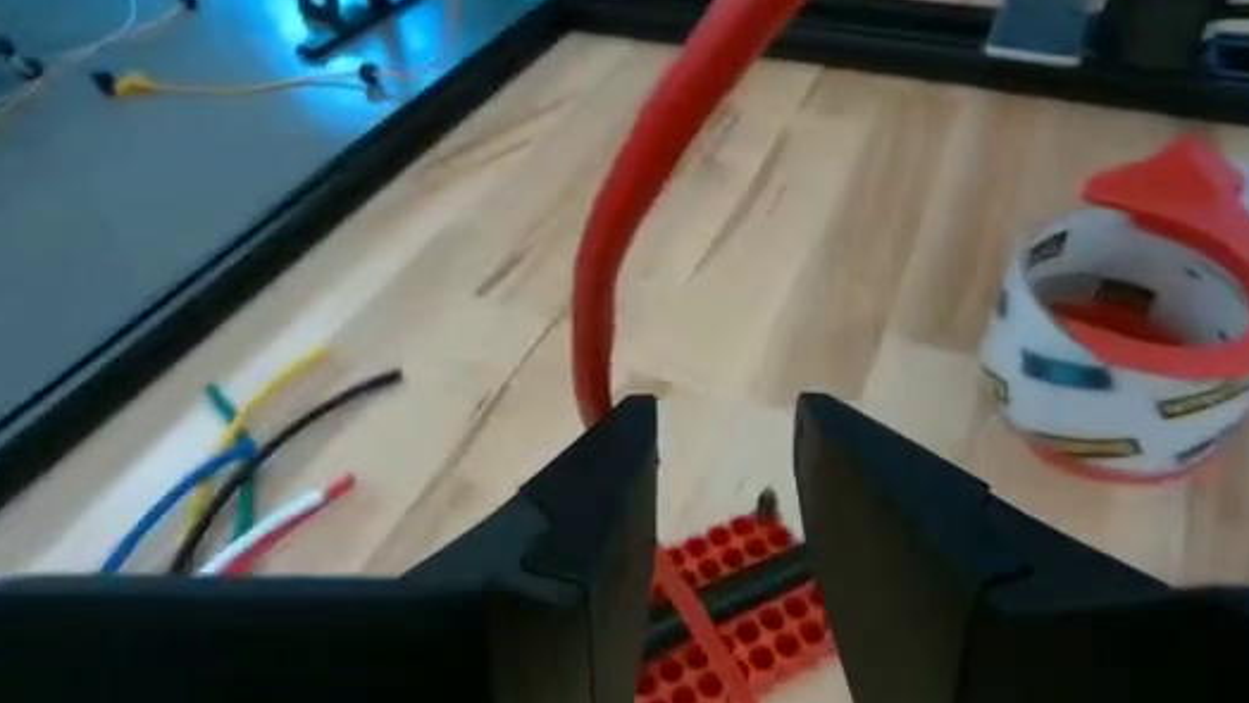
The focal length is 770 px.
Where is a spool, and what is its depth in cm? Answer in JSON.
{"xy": [1140, 272], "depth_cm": 28.8}
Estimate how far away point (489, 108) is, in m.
0.477
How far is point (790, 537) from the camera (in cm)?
23.5
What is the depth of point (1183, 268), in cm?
27.3
